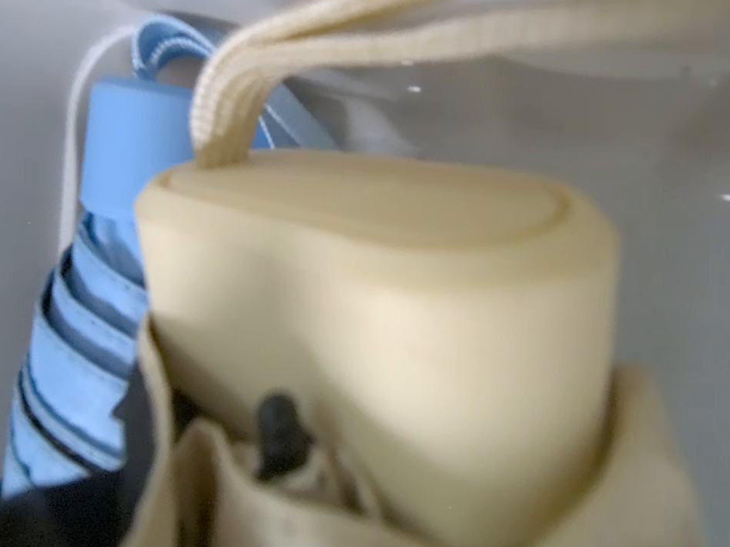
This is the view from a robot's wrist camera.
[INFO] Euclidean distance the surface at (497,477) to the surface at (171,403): 1.8 in
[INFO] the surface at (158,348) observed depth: 3.0 in
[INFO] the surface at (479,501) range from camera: 2.5 in
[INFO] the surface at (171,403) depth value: 3.0 in
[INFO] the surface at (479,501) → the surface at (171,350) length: 1.8 in
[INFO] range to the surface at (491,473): 2.5 in
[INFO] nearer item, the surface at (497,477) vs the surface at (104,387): The surface at (497,477)
